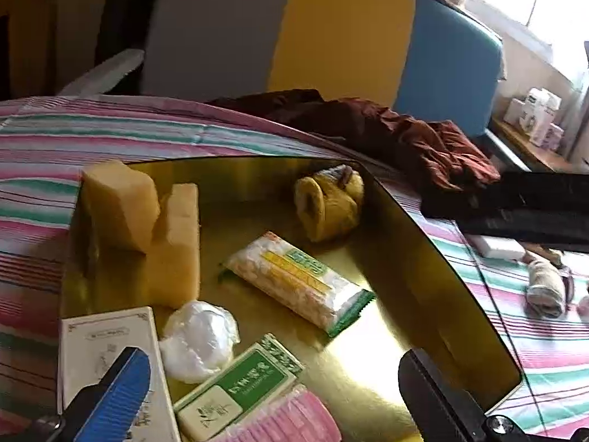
<question>Compared with the spot now at the image centre, does the gold tray seen at (393, 254) slip out of the picture later or earlier when the camera turns left?
A: later B: earlier</question>
<answer>B</answer>
<question>The gold tray seen at (393, 254) lands on which side, right or left, if the image is flipped side-to-side?
A: left B: right</question>
<answer>A</answer>
